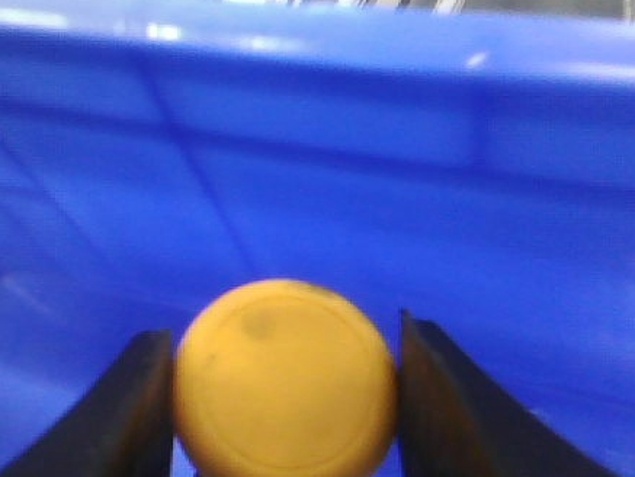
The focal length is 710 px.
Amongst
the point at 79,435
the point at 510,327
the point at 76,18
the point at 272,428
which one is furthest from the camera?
the point at 510,327

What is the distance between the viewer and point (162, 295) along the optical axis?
27.8 centimetres

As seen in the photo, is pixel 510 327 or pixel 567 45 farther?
pixel 510 327

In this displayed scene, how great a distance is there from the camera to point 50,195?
0.221m

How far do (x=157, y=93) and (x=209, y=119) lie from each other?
1.3 cm

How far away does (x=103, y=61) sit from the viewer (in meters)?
0.149

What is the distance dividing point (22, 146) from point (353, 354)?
0.126 m

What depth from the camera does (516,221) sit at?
16.2 centimetres

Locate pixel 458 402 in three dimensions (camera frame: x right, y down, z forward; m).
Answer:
(0.017, 0.020, 0.090)

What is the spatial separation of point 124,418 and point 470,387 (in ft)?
0.140

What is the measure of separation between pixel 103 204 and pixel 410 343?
0.136 metres

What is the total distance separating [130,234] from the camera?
0.761 feet

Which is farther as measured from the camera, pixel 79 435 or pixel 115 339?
pixel 115 339

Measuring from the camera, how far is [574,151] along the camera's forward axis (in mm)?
135

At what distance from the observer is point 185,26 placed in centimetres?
13.9

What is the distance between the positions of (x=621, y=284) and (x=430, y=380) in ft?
0.309

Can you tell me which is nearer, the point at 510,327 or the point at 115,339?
the point at 510,327

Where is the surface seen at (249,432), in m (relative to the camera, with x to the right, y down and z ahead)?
(-0.010, 0.029, 0.110)

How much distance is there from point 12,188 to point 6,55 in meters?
0.077

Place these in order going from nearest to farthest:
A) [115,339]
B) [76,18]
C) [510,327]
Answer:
[76,18], [510,327], [115,339]

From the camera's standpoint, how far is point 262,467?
10.8 cm

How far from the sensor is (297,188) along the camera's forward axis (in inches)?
6.86

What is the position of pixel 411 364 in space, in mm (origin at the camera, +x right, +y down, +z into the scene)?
(14, 18, 107)
